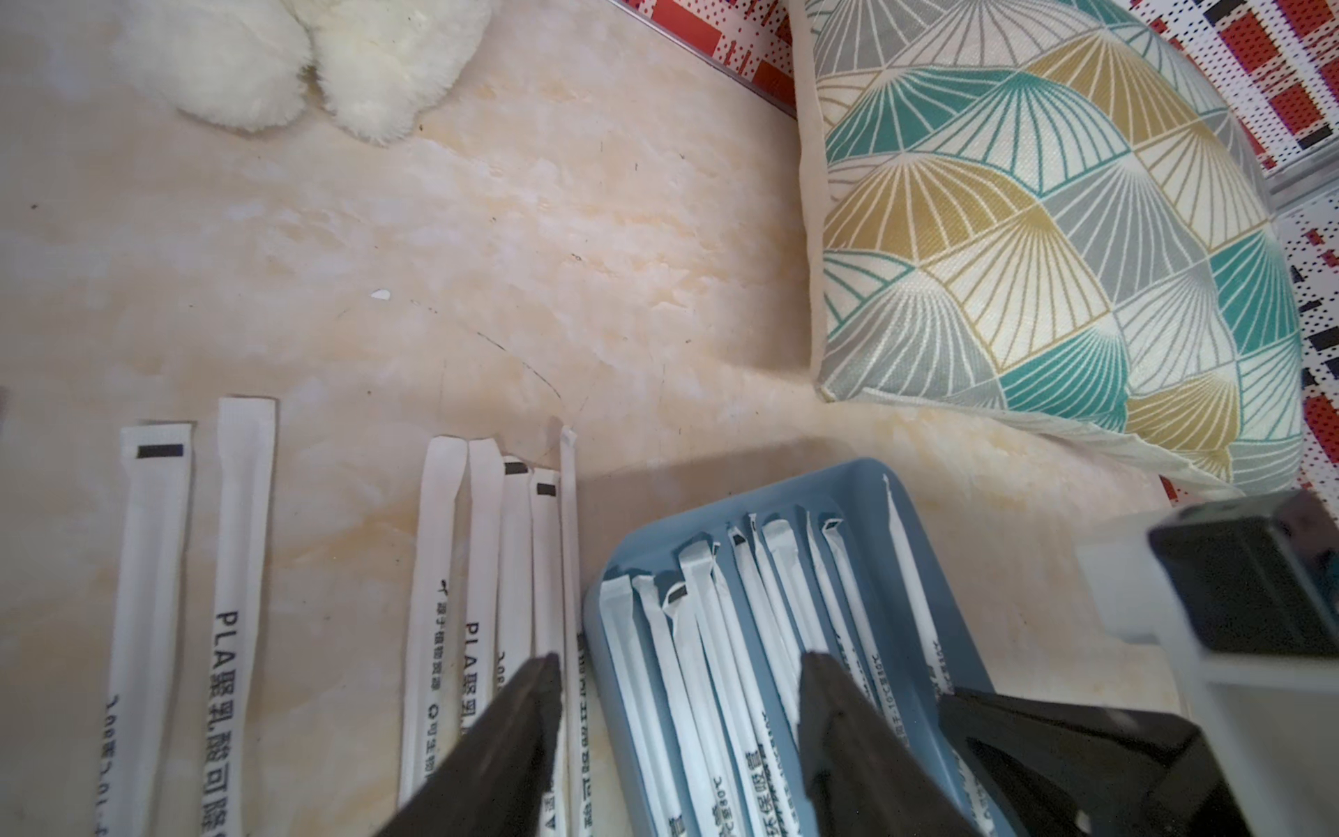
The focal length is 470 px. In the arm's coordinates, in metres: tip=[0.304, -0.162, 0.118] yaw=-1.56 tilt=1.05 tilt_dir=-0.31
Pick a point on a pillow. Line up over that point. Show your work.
Pillow: at (1048, 268)
Spot straight below the gripper: (543, 683)
Gap right in the picture ≈ 0.189 m
Gap up in the picture ≈ 0.165 m
Picture right, in the arm's axes = (cos(yaw), sin(yaw)) = (cos(-1.56), sin(-1.56)) = (0.011, -1.000)
Picture up, in the arm's axes = (-sin(yaw), cos(yaw)) = (1.000, 0.011)
Move = gap right * picture right + gap up * picture up = 0.189 * (0.011, -1.000) + 0.165 * (1.000, 0.011) = (0.167, -0.187) m
New position = tip + move = (0.304, -0.162) + (0.167, -0.187) = (0.471, -0.349) m
Distance to move = sqrt(0.167^2 + (-0.187)^2) = 0.251 m
Lined up before moving (within 0.02 m)? 0.251 >= 0.02, so no
